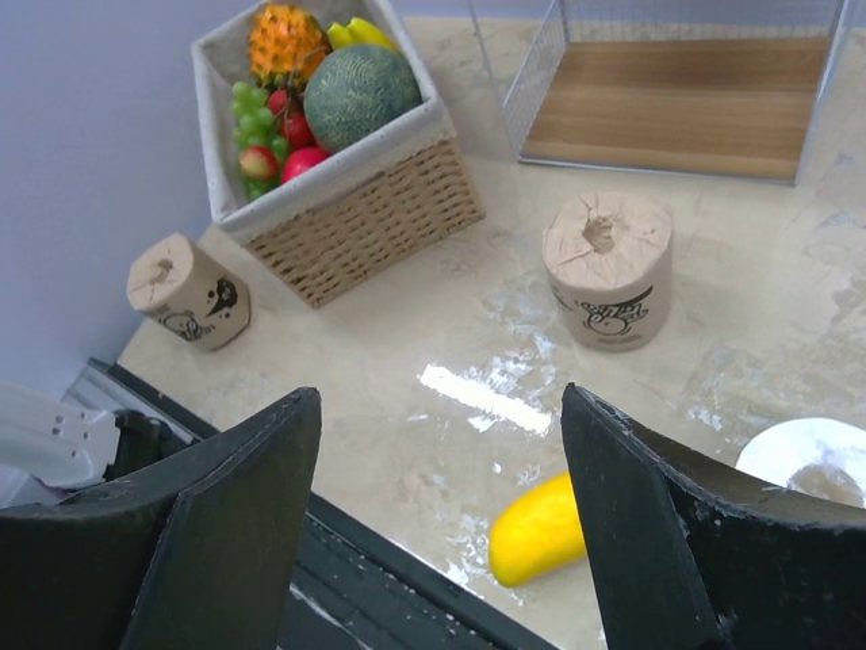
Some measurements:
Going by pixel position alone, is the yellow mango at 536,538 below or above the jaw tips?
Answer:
below
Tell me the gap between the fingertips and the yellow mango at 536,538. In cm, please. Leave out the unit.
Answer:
31.2
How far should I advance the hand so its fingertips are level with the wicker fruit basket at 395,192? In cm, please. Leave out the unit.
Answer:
39.1
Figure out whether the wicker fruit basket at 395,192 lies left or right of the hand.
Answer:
left
